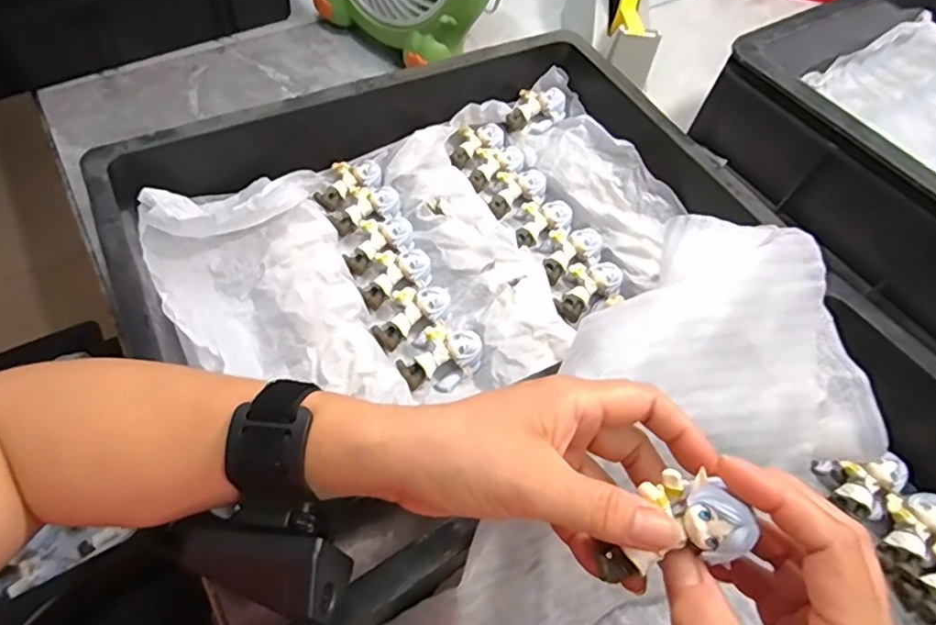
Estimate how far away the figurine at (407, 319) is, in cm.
44.6
